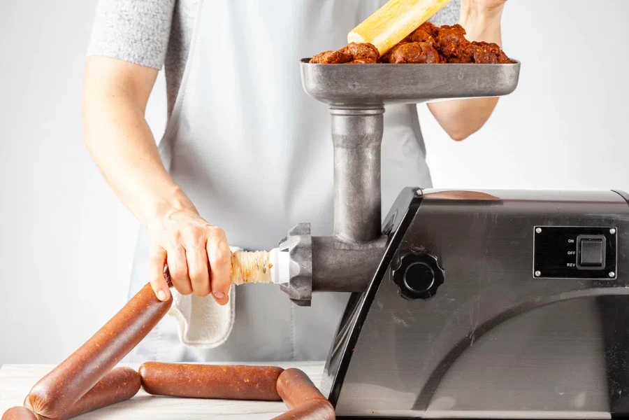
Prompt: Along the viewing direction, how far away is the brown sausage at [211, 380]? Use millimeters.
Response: 1194mm

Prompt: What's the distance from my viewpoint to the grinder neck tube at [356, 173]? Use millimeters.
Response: 1144mm

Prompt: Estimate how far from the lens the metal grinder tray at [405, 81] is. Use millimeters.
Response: 1052mm

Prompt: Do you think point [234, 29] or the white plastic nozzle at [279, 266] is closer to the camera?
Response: The white plastic nozzle at [279, 266]

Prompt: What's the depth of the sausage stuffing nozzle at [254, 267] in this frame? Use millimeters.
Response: 1154mm

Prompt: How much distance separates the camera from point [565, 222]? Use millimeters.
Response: 1117mm

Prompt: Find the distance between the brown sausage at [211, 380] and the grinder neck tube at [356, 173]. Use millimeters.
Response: 286mm

